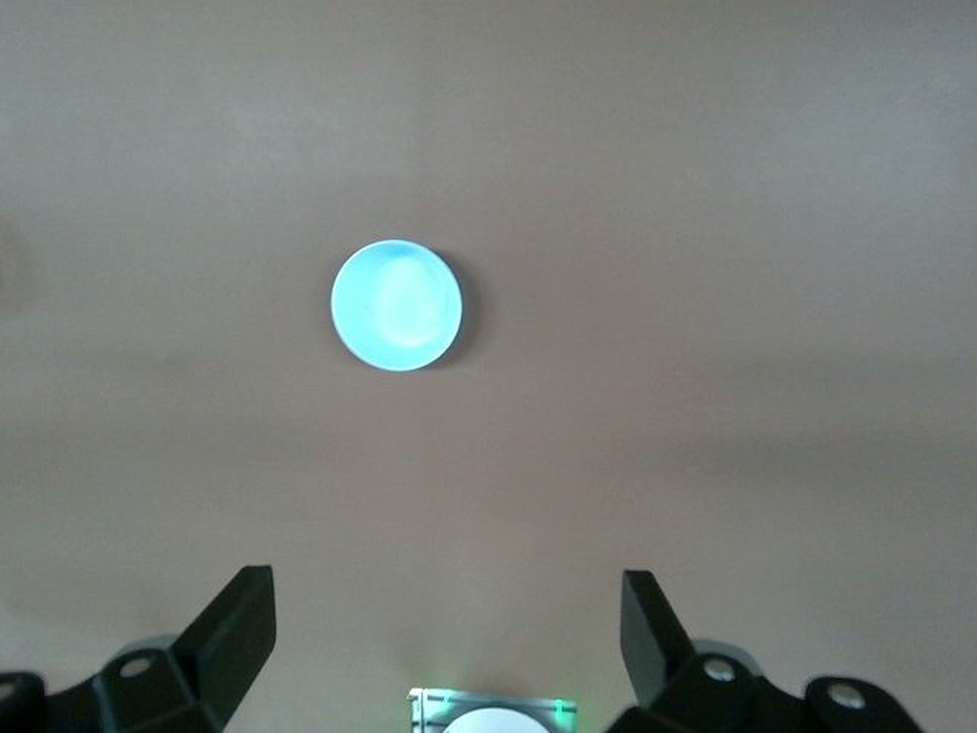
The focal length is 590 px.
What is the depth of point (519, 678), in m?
0.675
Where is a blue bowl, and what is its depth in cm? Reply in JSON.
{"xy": [394, 290], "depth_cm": 57.2}
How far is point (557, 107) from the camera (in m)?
0.521
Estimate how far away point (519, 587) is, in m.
0.645
